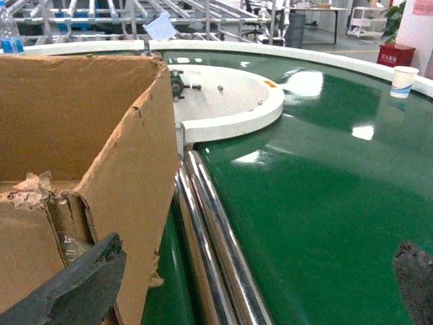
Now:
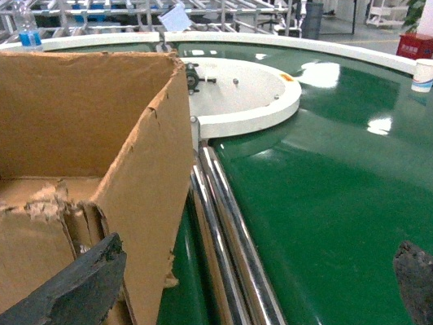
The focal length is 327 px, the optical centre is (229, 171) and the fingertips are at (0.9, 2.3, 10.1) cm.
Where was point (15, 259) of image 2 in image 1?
out of view
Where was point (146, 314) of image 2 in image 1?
[131, 312]
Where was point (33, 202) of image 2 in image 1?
[17, 192]
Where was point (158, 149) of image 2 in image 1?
[142, 148]
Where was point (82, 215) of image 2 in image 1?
[66, 204]
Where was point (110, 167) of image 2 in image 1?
[94, 160]
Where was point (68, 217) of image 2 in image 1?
[52, 206]
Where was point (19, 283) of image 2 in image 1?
[1, 274]
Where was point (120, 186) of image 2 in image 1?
[104, 179]
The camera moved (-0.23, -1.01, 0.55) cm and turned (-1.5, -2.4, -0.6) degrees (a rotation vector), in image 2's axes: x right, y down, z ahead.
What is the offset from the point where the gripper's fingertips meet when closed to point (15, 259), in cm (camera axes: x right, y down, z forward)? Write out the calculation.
In image 1: out of view, so can't triangulate
Depth by eye ≈ 15.9 cm
Right of the camera = (x - centre x) × depth / focal length = (15 - 229) × 15.9 / 327 = -10.4 cm
Down from the camera = (y - centre y) × depth / focal length = (259 - 171) × 15.9 / 327 = 4.3 cm
From the fingertips = (right, down, depth) - fingertips = (-10.4, 4.3, 15.9) - (0.9, 2.3, 10.1) = (-11.3, 2.0, 5.8) cm
Would closing now pinch that exact spot? no
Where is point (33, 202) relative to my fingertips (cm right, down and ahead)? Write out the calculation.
In image 1: (17, 192)
Lens distortion: small
Corrected for the turn = (17, 192) rotated by (1.5, 2.4, 0.6) degrees = (36, 181)
Parallax in y = 181 - 202 = -21 px
Pixels from centre = 181 - 171 = 10 px
Depth = (focal length × move down - pixels from centre × move ahead) / parallax = (327 × (-1.01) - 10 × 0.55) / (-21) = (-330.27 - 5.5) / (-21) = -335.77 / (-21) = 16.0 cm
Right of the camera = (x - centre x) × depth / focal length = (33 - 229) × 16.0 / 327 = -9.6 cm
Down from the camera = (y - centre y) × depth / focal length = (202 - 171) × 16.0 / 327 = 1.5 cm
From the fingertips = (right, down, depth) - fingertips = (-9.6, 1.5, 16.0) - (0.9, 2.3, 10.1) = (-10.5, -0.8, 5.9) cm
Would closing now pinch that exact spot? no
